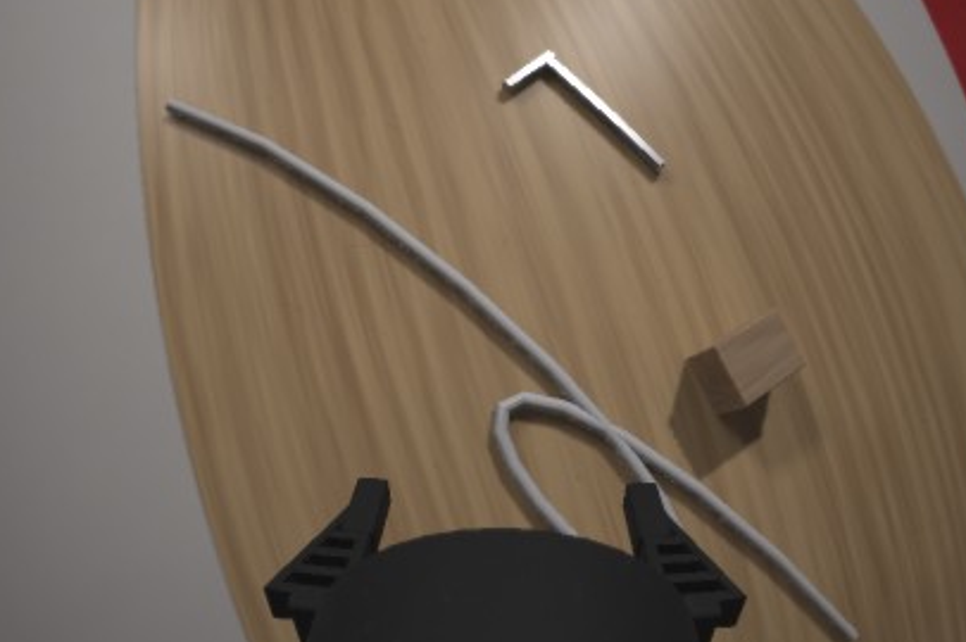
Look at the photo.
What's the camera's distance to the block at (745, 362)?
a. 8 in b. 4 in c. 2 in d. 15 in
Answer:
a
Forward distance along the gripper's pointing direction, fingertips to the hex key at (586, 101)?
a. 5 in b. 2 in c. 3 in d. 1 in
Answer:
a
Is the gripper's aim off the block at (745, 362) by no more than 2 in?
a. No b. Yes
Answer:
a
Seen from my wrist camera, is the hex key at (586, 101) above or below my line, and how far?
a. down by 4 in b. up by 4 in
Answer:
b
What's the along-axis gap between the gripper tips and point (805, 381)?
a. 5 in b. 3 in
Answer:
b
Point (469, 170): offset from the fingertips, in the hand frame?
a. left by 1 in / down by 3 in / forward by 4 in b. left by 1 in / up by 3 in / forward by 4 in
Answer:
b
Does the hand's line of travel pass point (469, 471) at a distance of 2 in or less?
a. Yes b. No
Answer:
a
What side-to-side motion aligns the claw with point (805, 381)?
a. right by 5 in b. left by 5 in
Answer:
a
